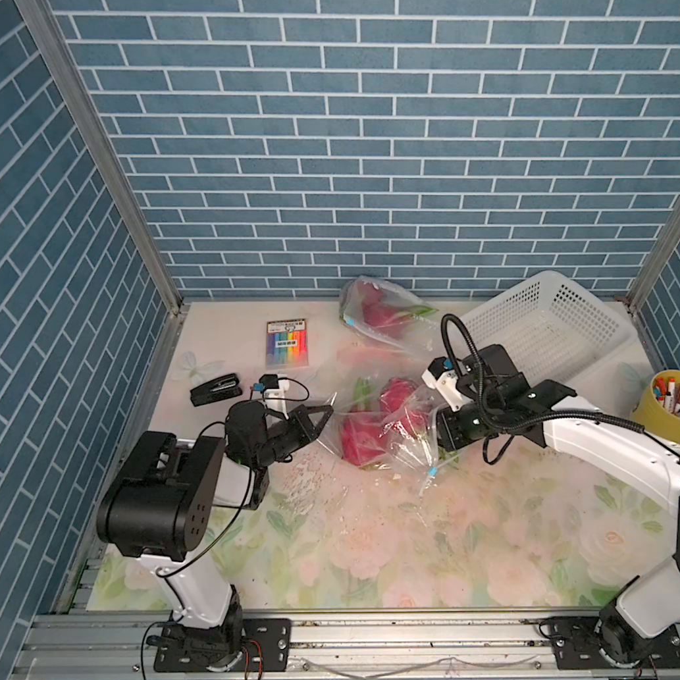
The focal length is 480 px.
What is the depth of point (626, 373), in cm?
111.1
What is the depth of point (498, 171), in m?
0.996
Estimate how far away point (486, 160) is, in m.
0.979
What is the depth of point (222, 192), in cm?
103.1
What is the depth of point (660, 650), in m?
0.750
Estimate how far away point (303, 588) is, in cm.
81.0
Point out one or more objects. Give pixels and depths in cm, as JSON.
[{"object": "aluminium base rail", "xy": [359, 673], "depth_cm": 73.3}, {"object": "black stapler", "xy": [225, 387], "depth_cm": 104.1}]
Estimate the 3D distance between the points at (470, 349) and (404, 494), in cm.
37.1
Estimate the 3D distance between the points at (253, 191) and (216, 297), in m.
0.352
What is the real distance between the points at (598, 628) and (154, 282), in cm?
116.2
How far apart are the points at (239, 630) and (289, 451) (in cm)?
27.4
